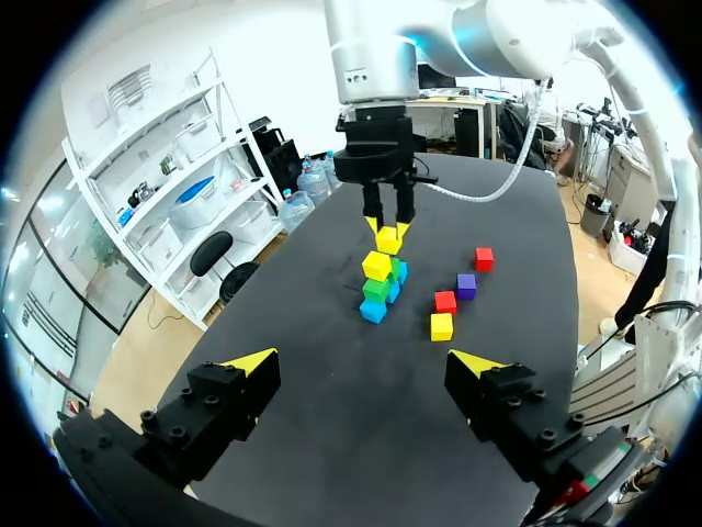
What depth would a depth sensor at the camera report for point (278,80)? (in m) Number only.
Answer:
1.687
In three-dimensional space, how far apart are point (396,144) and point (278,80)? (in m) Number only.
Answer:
2.497
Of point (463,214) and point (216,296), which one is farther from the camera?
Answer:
point (216,296)
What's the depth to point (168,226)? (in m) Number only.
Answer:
1.033
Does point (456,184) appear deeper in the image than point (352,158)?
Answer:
yep
